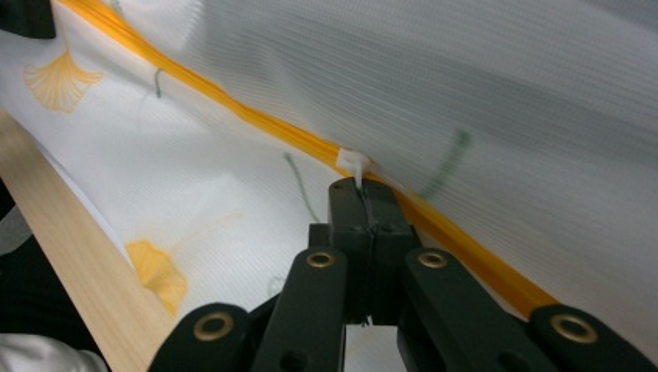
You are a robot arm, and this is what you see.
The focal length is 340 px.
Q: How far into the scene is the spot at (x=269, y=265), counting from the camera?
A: around 11.9 cm
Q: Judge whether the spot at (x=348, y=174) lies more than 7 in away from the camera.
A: nope
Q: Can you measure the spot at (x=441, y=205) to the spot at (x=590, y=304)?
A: around 4.2 cm
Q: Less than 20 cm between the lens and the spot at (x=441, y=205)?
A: yep
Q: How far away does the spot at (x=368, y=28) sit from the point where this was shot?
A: around 8.3 cm
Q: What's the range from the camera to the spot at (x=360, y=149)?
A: around 10.3 cm
